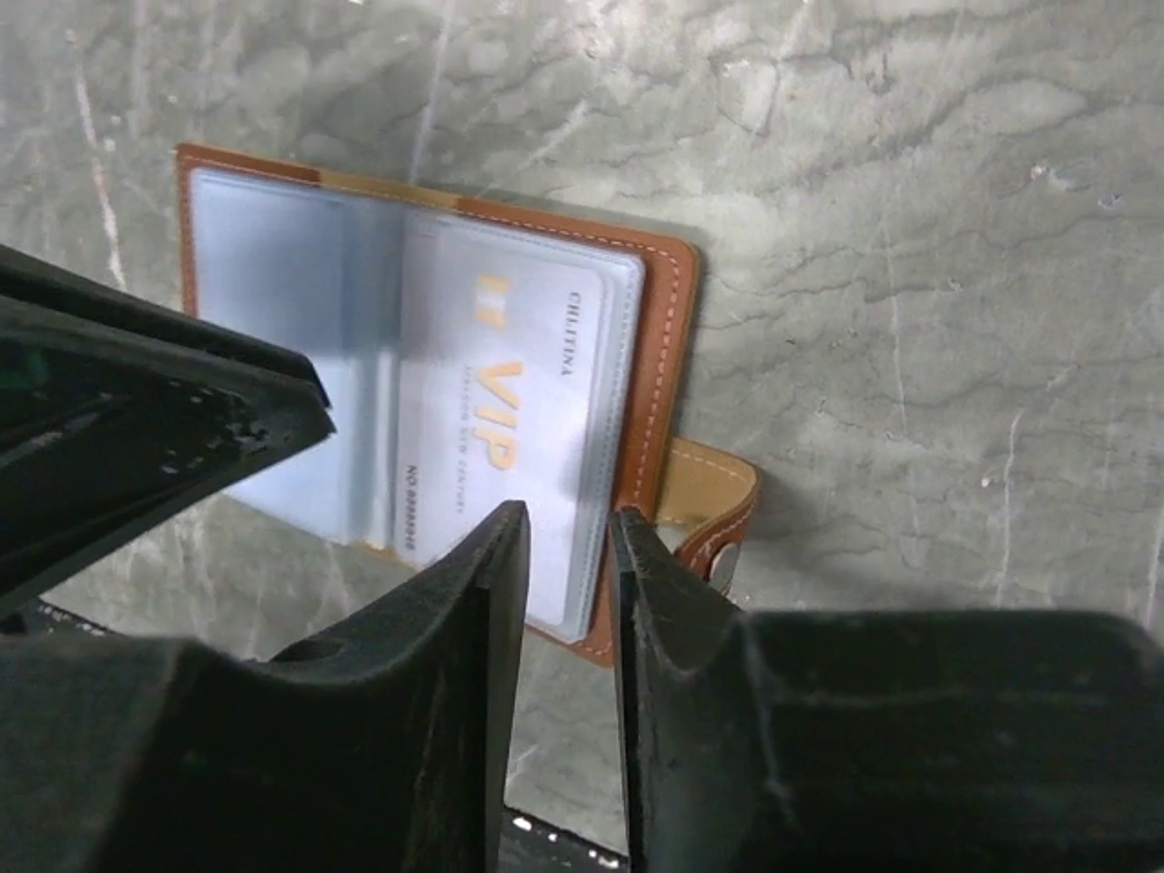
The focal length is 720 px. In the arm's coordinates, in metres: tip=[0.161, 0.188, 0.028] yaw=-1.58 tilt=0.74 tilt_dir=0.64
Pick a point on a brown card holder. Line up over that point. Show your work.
Brown card holder: pixel (684, 482)
Going straight down, the gripper lands at: (604, 495)
Error right in the picture ≈ 0.016 m
Error up in the picture ≈ 0.004 m
Picture right, in the arm's axes = (cos(yaw), sin(yaw)) = (cos(-1.58), sin(-1.58)) = (-0.009, -1.000)
Picture up, in the arm's axes = (-sin(yaw), cos(yaw)) = (1.000, -0.009)
Move = error right × picture right + error up × picture up = 0.016 × (-0.009, -1.000) + 0.004 × (1.000, -0.009) = (0.004, -0.016) m
Goal = tip + move = (0.161, 0.188) + (0.004, -0.016) = (0.165, 0.172) m
Length of the move = √(0.004² + (-0.016)²) = 0.016 m
Lined up already (within 0.02 m)? 0.016 < 0.02, so yes
